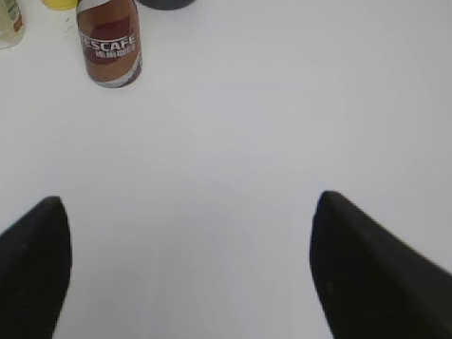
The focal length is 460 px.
Are the gripper fingertips closer than 55 cm to the coffee bottle? Answer: Yes
